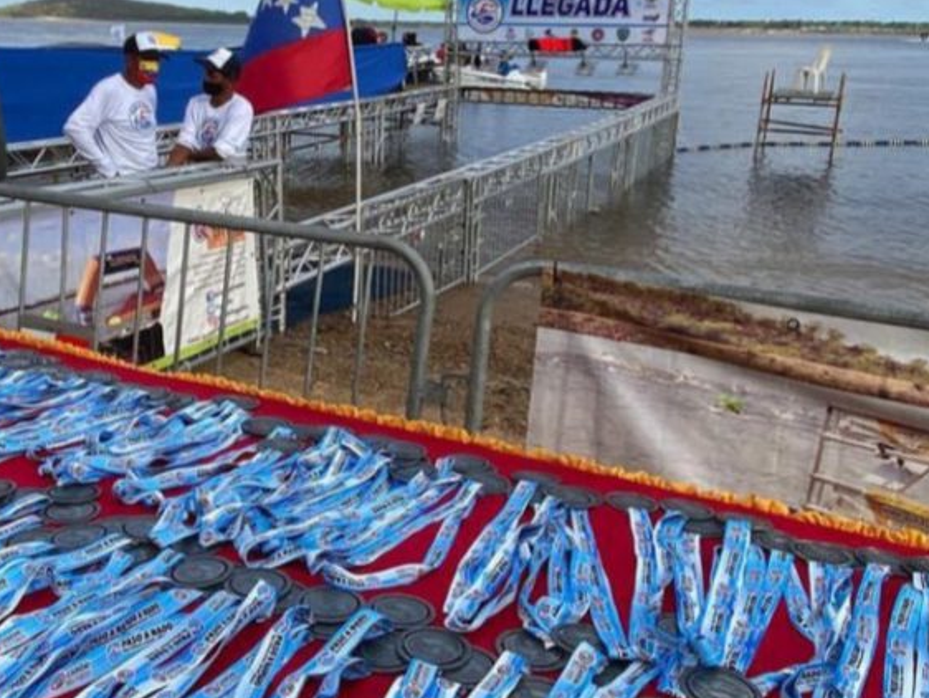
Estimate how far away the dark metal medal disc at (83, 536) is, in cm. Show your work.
Edges: (54, 541), (106, 529)
True size ≈ 9.0 cm
Apparent size = √((106 − 54)² + (541 − 529)²) = 53 px
Focal length ≈ 930 px
Distance from the camera = focal length × true size / apparent size = 930 × 9.0 / 53 = 157.9 cm
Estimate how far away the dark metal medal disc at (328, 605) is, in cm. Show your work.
Edges: (298, 601), (359, 601)
True size ≈ 9.3 cm
Apparent size = 359 − 298 = 61 px
Distance from the camera = focal length × true size / apparent size = 930 × 9.3 / 61 = 141.8 cm
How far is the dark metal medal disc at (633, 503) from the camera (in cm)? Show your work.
Edges: (605, 495), (663, 510)
True size ≈ 11.5 cm
Apparent size = √((663 − 605)² + (510 − 495)²) = 60 px
Distance from the camera = focal length × true size / apparent size = 930 × 11.5 / 60 = 178.2 cm
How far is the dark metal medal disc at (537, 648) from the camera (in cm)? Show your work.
Edges: (499, 638), (562, 666)
True size ≈ 9.9 cm
Apparent size = √((562 − 499)² + (666 − 638)²) = 69 px
Distance from the camera = focal length × true size / apparent size = 930 × 9.9 / 69 = 133.4 cm
